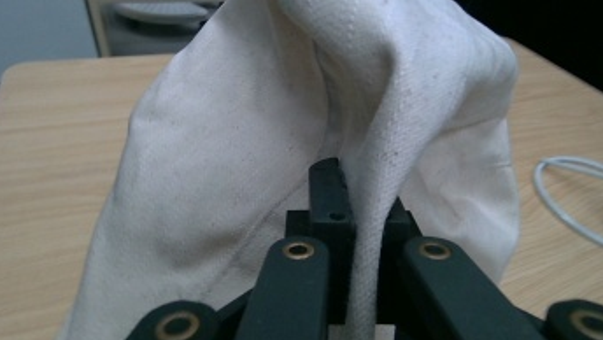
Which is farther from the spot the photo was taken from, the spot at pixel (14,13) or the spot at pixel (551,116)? The spot at pixel (14,13)
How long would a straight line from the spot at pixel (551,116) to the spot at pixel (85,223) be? 563 millimeters
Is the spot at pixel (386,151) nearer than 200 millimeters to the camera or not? Yes
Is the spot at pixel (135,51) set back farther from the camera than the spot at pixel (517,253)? Yes
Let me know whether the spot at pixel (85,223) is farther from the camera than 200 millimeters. Yes
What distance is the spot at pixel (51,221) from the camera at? 289 millimeters
